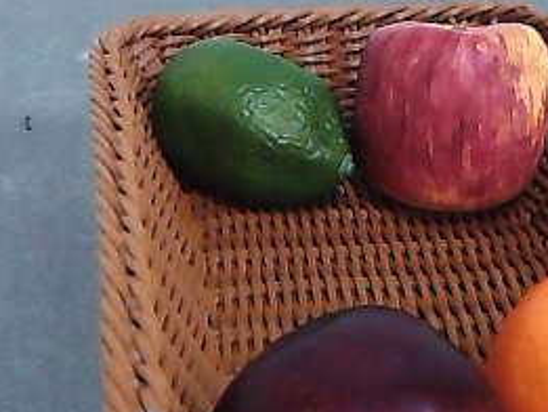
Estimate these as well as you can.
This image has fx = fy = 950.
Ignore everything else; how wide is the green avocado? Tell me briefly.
Close to 58 mm.
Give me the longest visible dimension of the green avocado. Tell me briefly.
82 mm end to end.
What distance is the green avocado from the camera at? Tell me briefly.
346 mm.
